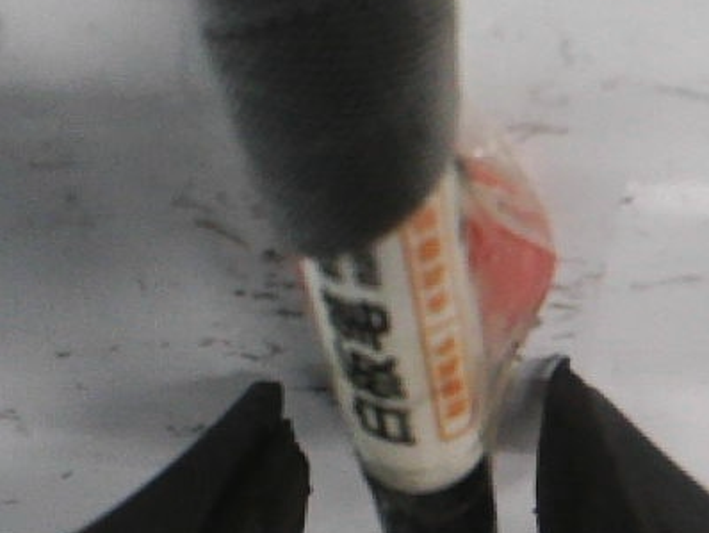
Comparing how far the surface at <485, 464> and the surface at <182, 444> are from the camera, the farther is the surface at <182, 444>.
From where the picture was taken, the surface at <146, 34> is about 90 mm away.
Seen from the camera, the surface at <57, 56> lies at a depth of 93 mm.
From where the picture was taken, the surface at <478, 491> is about 102 mm away.
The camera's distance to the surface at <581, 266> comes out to 107 mm.
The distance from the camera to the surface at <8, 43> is 92 mm.
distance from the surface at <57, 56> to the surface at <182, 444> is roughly 69 mm
